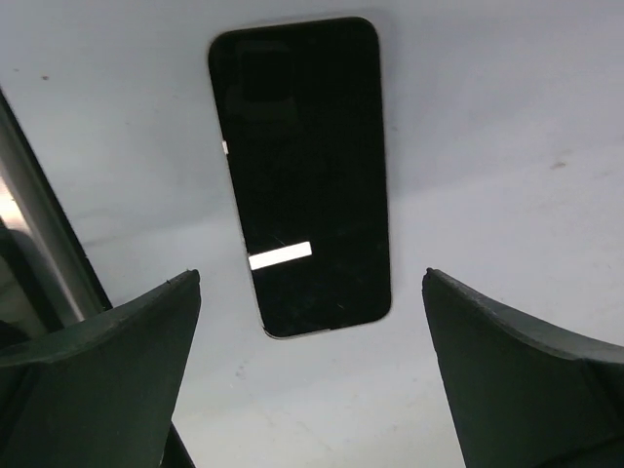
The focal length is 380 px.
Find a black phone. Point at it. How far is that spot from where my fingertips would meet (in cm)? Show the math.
Where the fingertips would meet: at (305, 274), depth ≈ 14.9 cm
Black phone: at (304, 175), depth ≈ 17.3 cm
Forward = object depth - fingertip depth = 17.3 - 14.9 = 2.4 cm
Right of the fingertips ≈ -0.1 cm
Down from the fingertips ≈ -4.2 cm
Straight-line distance = √(forward² + right² + down²) = √(2.4² + (-0.1)² + (-4.2)²) = 4.8 cm
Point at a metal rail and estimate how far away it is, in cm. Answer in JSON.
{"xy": [44, 245], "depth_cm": 16.6}
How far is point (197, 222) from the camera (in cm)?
17.4
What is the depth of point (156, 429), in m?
0.11
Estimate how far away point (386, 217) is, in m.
0.19
